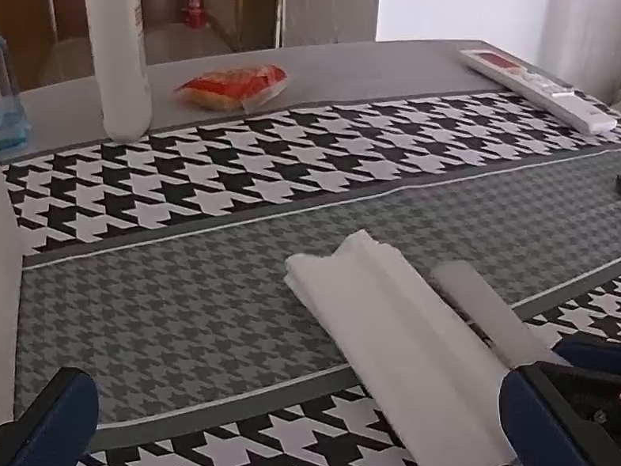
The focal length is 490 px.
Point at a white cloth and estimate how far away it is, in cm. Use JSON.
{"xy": [427, 371], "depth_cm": 16.7}
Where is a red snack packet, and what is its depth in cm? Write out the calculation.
Location: (251, 85)
Endpoints: (179, 96), (286, 84)
Span in pixels = √((286 − 179)² + (96 − 84)²) = 108 px
True span ≈ 8.6 cm
Distance from the camera = focal length × true span ÷ span in pixels = 490 × 8.6 ÷ 108 = 39.0 cm
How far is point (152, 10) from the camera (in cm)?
336.3
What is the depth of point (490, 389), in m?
0.160
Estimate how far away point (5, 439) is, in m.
0.072
